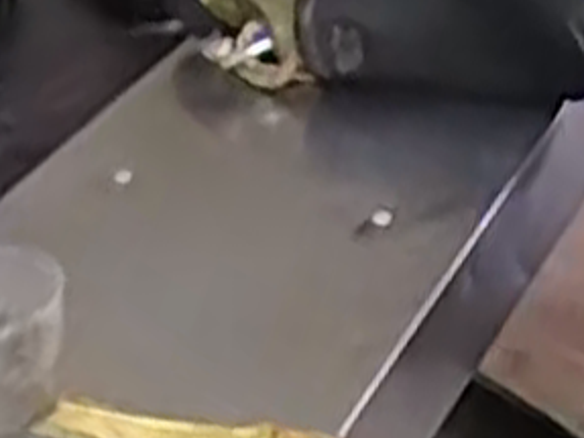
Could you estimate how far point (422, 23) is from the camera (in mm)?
727

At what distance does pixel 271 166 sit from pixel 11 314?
7.54 inches

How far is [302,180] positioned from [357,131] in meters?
0.042

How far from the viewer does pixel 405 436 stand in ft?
3.103

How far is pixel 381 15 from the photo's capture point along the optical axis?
73.8 cm

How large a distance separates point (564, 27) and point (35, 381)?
0.927 ft

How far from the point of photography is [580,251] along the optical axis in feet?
5.096

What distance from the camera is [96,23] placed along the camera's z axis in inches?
36.38

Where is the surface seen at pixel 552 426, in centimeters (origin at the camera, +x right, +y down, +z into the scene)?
(22.5, 17.9, 133.5)

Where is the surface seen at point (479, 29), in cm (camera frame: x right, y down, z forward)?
(8.5, -8.6, 70.8)

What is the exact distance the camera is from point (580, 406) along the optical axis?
1.380 meters

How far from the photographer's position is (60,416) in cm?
57.4

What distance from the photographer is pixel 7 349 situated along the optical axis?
56.3cm

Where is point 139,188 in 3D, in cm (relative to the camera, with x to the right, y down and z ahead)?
(-6.9, -1.4, 71.0)

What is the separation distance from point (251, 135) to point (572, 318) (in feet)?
2.537

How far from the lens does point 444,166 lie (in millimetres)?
694
